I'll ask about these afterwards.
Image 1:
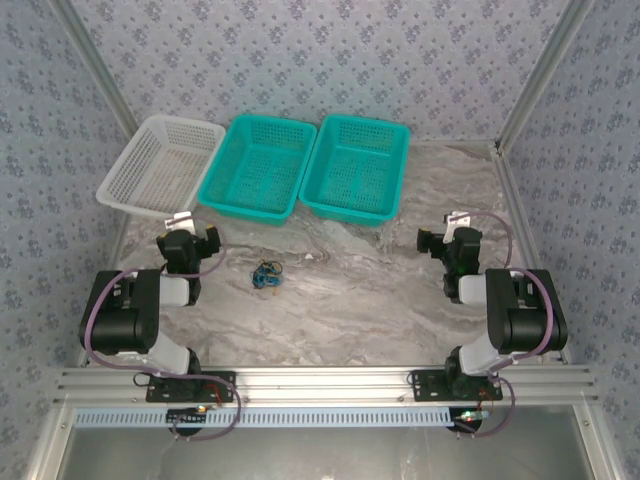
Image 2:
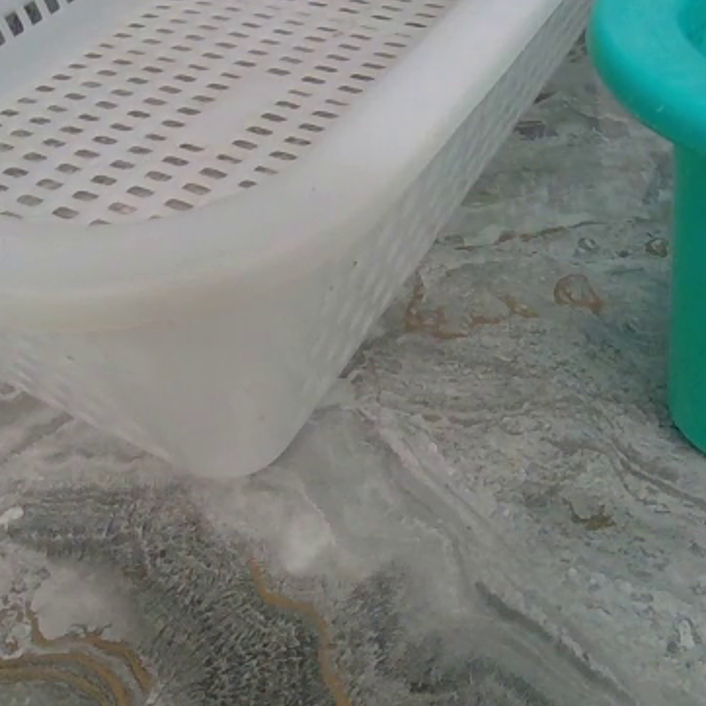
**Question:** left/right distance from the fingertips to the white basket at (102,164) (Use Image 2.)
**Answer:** 0.088 m to the left

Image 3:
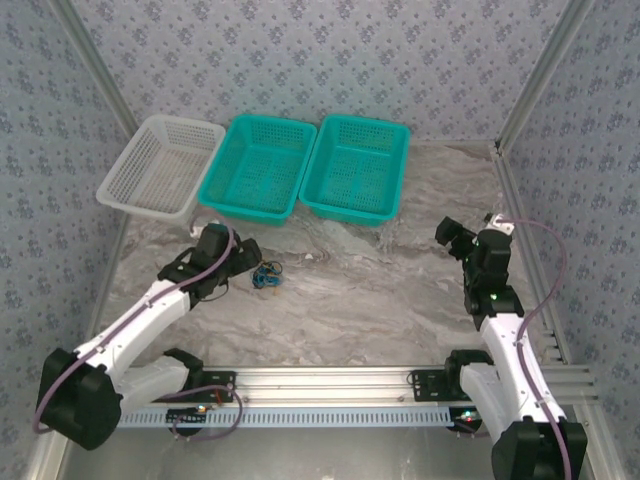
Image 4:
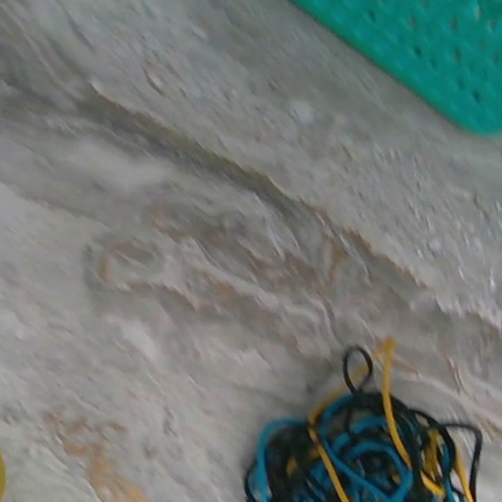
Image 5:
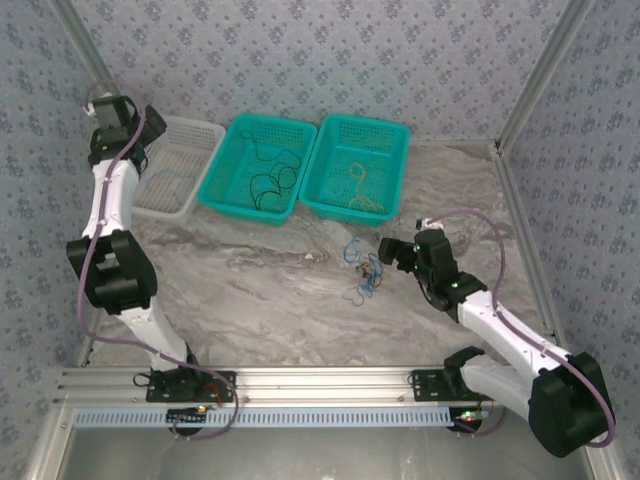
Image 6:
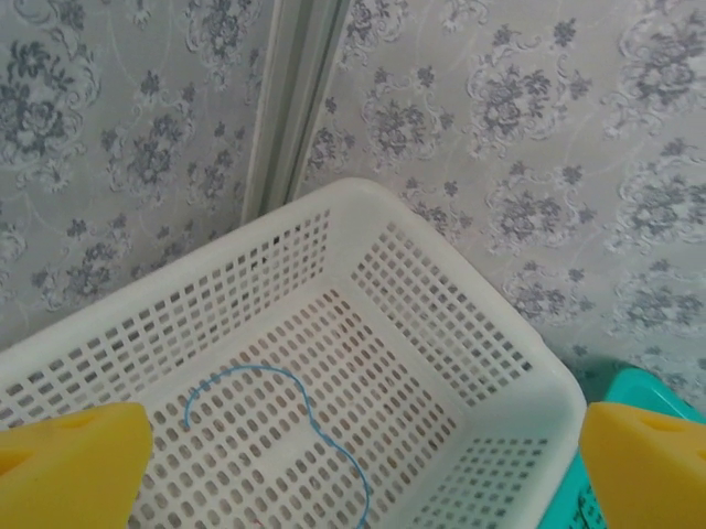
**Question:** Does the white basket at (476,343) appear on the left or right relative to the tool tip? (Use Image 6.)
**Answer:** Right

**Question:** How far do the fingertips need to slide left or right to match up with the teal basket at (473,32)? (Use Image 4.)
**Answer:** 0.070 m to the right

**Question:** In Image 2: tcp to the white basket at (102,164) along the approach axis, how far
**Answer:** 0.201 m

